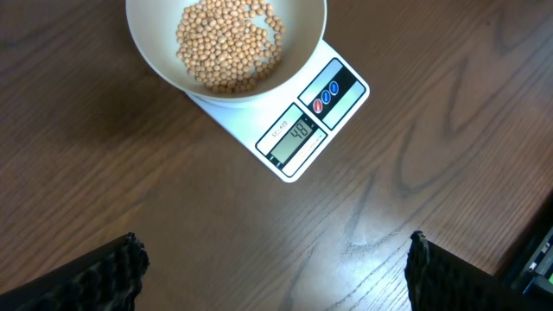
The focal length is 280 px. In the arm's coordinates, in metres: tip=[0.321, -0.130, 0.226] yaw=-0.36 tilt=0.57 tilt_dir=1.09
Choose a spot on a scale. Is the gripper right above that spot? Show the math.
Scale: pixel (287, 128)
Going straight down, the gripper lands at: (261, 207)
Error right in the picture ≈ 0.028 m
Error up in the picture ≈ 0.088 m
Picture right, in the arm's axes = (cos(yaw), sin(yaw)) = (cos(-0.36), sin(-0.36)) = (0.936, -0.352)
Picture up, in the arm's axes = (-sin(yaw), cos(yaw)) = (0.352, 0.936)
Move = error right × picture right + error up × picture up = 0.028 × (0.936, -0.352) + 0.088 × (0.352, 0.936) = (0.057, 0.073) m
Goal = tip + move = (0.321, -0.130) + (0.057, 0.073) = (0.378, -0.057) m
Length of the move = √(0.057² + 0.073²) = 0.093 m
Lined up (within 0.02 m)? 0.093 ≥ 0.02, so no
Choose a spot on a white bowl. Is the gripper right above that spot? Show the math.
White bowl: pixel (154, 15)
Going straight down, the gripper lands at: (261, 207)
Error right in the picture ≈ -0.102 m
Error up in the picture ≈ 0.176 m
Picture right, in the arm's axes = (cos(yaw), sin(yaw)) = (cos(-0.36), sin(-0.36)) = (0.936, -0.352)
Picture up, in the arm's axes = (-sin(yaw), cos(yaw)) = (0.352, 0.936)
Move = error right × picture right + error up × picture up = -0.102 × (0.936, -0.352) + 0.176 × (0.352, 0.936) = (-0.034, 0.201) m
Goal = tip + move = (0.321, -0.130) + (-0.034, 0.201) = (0.287, 0.071) m
Length of the move = √((-0.034)² + 0.201²) = 0.204 m
Lined up (within 0.02 m)? 0.204 ≥ 0.02, so no
